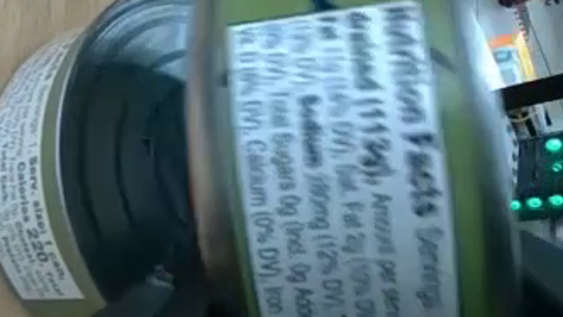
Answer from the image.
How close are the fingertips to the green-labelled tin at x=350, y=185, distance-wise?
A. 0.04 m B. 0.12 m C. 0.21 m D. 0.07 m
A

